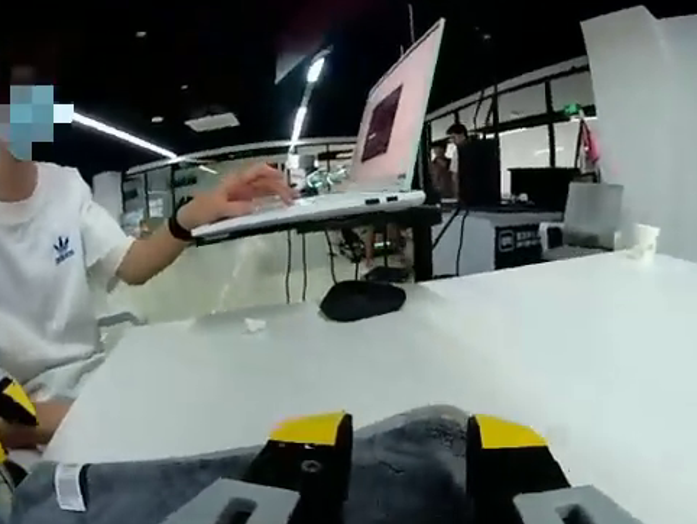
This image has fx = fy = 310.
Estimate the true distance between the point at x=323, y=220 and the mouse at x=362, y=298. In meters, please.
Close to 0.101 meters.

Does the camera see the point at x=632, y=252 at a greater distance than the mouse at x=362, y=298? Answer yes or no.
yes

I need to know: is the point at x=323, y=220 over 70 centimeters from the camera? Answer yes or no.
no

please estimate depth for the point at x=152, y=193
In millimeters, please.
Looks like 5236 millimeters.

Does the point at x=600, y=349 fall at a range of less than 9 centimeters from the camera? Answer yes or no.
no

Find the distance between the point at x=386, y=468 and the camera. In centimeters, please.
Maybe 13.0 centimeters.

